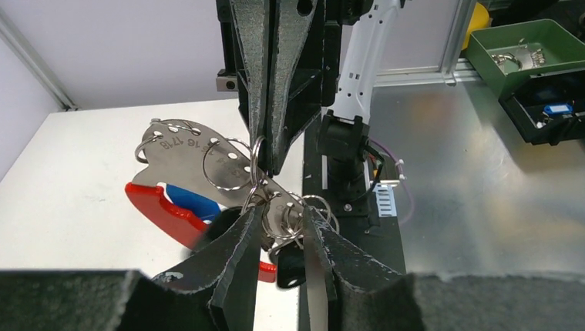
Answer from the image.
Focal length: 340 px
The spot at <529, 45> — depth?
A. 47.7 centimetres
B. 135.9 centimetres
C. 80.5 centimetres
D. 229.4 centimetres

C. 80.5 centimetres

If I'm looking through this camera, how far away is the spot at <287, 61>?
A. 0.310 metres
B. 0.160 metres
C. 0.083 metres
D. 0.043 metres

B. 0.160 metres

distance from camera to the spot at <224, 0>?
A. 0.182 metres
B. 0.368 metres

A. 0.182 metres

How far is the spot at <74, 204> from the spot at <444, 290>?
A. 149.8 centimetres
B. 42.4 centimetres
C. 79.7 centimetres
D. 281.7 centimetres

C. 79.7 centimetres

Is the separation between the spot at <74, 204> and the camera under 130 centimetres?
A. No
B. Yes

B. Yes

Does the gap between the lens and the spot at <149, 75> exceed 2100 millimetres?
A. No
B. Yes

A. No

